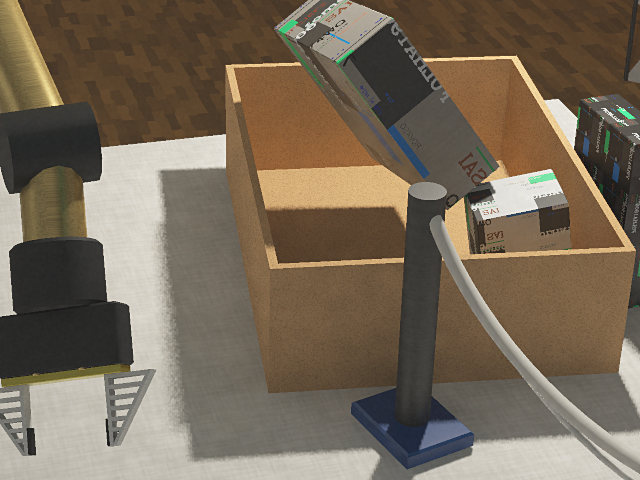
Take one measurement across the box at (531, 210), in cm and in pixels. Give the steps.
Physical span ≈ 8.8 cm
Edges: (466, 215), (568, 208)
Span in the image = √((568 − 466)² + (215 − 208)²) = 102 px
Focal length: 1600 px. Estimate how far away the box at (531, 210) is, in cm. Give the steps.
Distance = focal length × physical span / span in the image = 1600 × 8.8 / 102 = 138.0 cm
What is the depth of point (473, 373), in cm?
134.1
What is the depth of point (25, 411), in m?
1.105
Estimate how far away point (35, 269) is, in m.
1.086
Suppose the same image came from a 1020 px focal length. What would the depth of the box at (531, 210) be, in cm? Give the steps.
Distance = focal length × physical span / span in the image = 1020 × 8.8 / 102 = 88.0 cm
